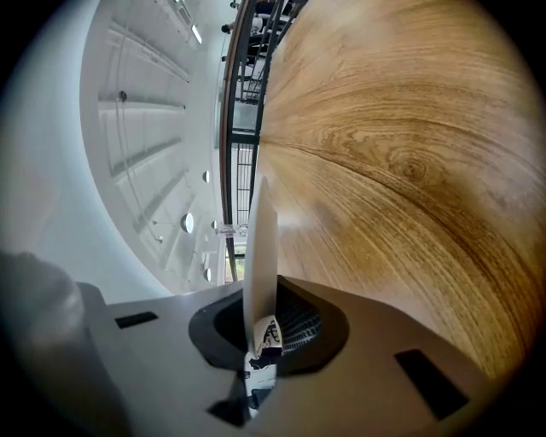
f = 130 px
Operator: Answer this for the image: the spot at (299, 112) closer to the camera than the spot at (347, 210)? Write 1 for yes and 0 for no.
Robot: 0
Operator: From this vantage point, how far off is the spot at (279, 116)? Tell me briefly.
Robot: Depth: 0.326 m.
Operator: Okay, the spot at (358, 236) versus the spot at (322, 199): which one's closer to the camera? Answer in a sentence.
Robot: The spot at (358, 236) is nearer.
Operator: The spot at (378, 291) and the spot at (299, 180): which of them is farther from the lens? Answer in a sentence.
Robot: The spot at (299, 180) lies farther out.
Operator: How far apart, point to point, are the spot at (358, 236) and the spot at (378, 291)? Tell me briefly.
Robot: About 0.053 m, straight-line.
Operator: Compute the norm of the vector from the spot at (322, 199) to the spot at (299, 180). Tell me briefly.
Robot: Somewhere around 0.079 m.
